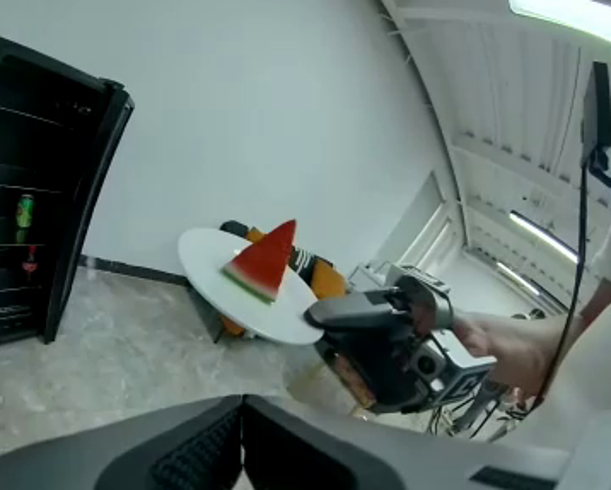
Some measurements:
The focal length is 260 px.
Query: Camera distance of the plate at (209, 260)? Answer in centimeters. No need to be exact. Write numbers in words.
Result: Twenty-one centimetres.
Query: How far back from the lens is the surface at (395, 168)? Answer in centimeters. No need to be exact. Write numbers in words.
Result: Two hundred eighty-one centimetres.
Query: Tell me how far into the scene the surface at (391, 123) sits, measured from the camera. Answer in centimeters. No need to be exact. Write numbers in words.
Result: Two hundred forty-one centimetres.
